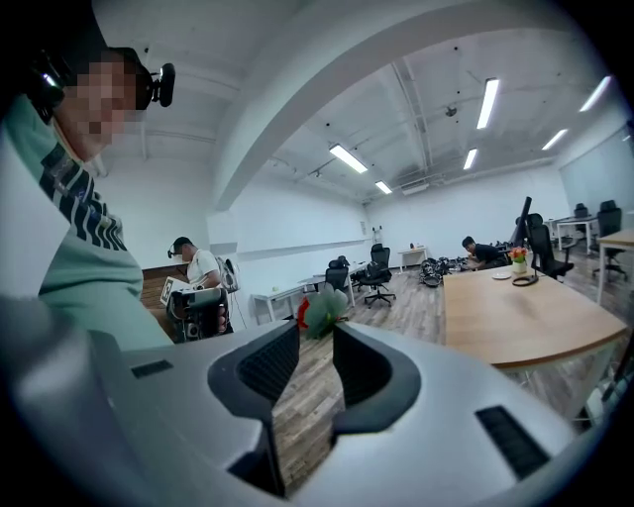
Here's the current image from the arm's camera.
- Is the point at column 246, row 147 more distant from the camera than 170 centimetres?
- No.
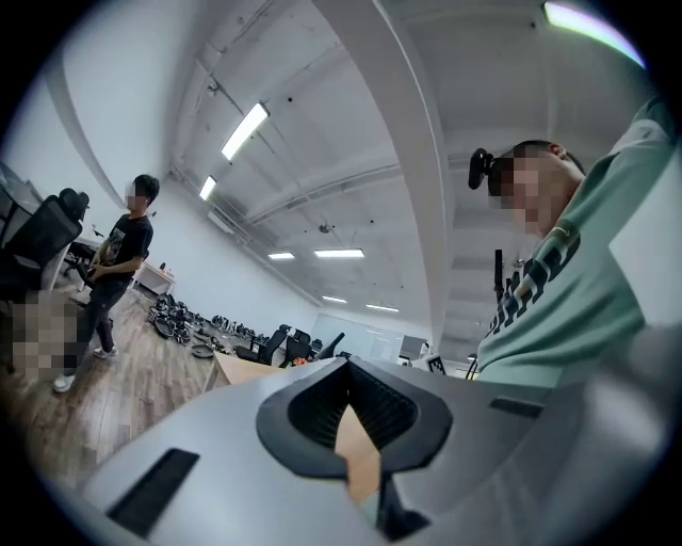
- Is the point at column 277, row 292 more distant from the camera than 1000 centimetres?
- No.
